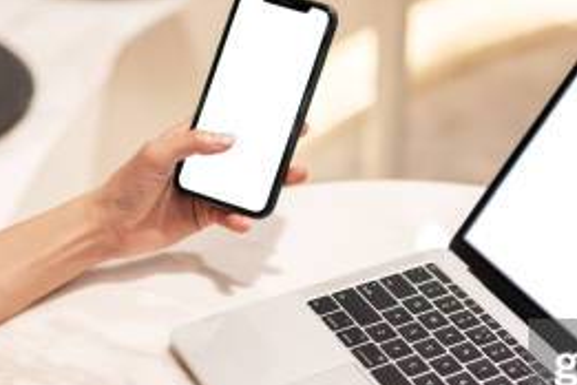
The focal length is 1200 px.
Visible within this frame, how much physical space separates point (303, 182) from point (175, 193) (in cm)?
15

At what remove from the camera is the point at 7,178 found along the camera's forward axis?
1.53 meters

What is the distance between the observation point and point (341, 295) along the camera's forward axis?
0.93 meters

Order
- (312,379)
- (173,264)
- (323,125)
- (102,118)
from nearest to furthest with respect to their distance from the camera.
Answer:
(312,379) → (173,264) → (102,118) → (323,125)

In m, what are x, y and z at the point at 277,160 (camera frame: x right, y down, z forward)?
(-0.01, -0.03, 0.98)

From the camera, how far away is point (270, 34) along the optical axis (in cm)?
102

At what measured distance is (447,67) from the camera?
2.89 meters

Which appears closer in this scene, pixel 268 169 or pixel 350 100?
pixel 268 169

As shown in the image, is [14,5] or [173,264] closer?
[173,264]

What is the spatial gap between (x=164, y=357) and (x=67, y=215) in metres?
0.16

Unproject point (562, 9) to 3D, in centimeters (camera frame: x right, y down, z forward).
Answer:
(72, -48, 313)

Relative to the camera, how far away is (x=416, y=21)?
2.93m

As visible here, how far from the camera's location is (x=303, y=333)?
0.89 meters

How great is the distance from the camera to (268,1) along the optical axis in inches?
40.7

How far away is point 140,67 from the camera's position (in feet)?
6.44

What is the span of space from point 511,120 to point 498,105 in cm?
8

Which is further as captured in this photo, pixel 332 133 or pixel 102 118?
pixel 332 133

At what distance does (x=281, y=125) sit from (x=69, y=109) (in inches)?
30.0

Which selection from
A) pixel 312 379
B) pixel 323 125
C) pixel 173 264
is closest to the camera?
pixel 312 379

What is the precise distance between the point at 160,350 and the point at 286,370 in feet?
0.34

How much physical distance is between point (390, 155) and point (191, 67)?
0.38 metres

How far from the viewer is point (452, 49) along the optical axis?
117 inches

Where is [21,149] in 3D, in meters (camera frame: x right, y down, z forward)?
(-0.34, -0.05, 1.60)
